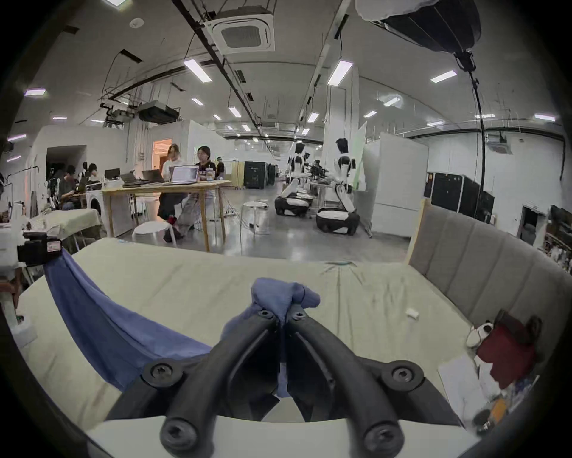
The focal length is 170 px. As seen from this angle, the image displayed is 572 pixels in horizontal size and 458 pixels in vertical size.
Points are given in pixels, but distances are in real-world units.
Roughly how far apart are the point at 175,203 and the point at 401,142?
11.913ft

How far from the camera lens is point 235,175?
23.581 ft

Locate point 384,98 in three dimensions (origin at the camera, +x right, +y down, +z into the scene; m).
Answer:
(3.938, -5.241, 4.728)

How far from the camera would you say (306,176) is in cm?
314.0

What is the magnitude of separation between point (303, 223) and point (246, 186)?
520.7cm

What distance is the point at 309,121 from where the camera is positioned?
6.053 meters

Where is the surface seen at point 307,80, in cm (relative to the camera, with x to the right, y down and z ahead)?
(78.7, -554.3, 472.6)

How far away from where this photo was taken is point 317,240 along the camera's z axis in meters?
2.343

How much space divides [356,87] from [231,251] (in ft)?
20.538

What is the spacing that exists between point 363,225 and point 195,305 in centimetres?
318.4

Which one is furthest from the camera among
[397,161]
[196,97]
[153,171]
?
[196,97]

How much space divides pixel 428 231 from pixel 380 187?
208.2cm

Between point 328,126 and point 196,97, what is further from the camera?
point 196,97

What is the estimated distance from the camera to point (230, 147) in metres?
8.040

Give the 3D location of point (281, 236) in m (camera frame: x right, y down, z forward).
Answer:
(-0.074, 0.101, 2.426)

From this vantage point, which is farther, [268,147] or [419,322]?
[268,147]

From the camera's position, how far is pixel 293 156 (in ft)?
10.410

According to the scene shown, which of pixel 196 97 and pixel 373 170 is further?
pixel 196 97

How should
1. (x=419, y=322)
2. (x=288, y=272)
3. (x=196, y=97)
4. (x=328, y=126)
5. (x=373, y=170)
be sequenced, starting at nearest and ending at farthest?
(x=419, y=322) → (x=288, y=272) → (x=373, y=170) → (x=328, y=126) → (x=196, y=97)

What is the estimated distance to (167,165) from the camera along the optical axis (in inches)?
77.74

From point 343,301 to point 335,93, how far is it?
20.447ft

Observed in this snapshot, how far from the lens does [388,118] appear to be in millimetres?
5974

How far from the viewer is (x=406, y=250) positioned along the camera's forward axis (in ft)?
7.061
